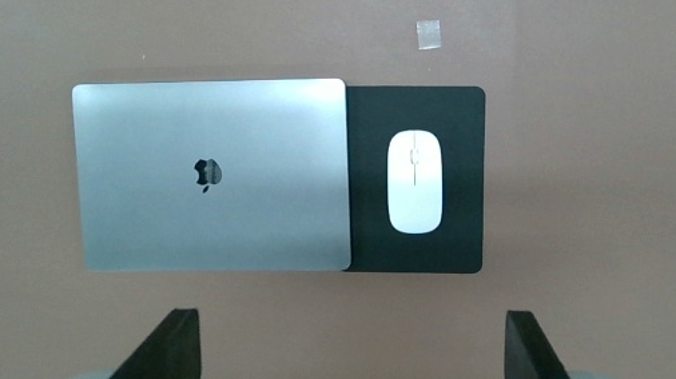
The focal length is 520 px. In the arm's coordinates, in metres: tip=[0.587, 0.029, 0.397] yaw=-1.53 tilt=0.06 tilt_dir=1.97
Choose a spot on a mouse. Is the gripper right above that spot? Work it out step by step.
Mouse: pixel (413, 148)
Going straight down, the gripper lands at: (398, 144)
Offset right in the picture ≈ 0.017 m
Offset up in the picture ≈ -0.006 m
Picture right, in the arm's axes = (cos(yaw), sin(yaw)) = (cos(-1.53), sin(-1.53)) = (0.041, -0.999)
Picture up, in the arm's axes = (-sin(yaw), cos(yaw)) = (0.999, 0.041)
Move = offset right · picture right + offset up · picture up = 0.017 · (0.041, -0.999) + (-0.006) · (0.999, 0.041) = (-0.005, -0.017) m
Target = tip + move = (0.587, 0.029) + (-0.005, -0.017) = (0.582, 0.012) m
Distance to move = √((-0.005)² + (-0.017)²) = 0.018 m
Lined up (within 0.02 m)? 0.018 < 0.02, so yes
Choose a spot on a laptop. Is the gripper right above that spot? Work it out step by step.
Laptop: pixel (209, 175)
Going straight down, the gripper lands at: (398, 144)
Offset right in the picture ≈ -0.205 m
Offset up in the picture ≈ -0.030 m
Picture right, in the arm's axes = (cos(yaw), sin(yaw)) = (cos(-1.53), sin(-1.53)) = (0.041, -0.999)
Picture up, in the arm's axes = (-sin(yaw), cos(yaw)) = (0.999, 0.041)
Move = offset right · picture right + offset up · picture up = -0.205 · (0.041, -0.999) + (-0.030) · (0.999, 0.041) = (-0.038, 0.204) m
Target = tip + move = (0.587, 0.029) + (-0.038, 0.204) = (0.549, 0.233) m
Distance to move = √((-0.038)² + 0.204²) = 0.208 m
Lined up (within 0.02 m)? 0.208 ≥ 0.02, so no
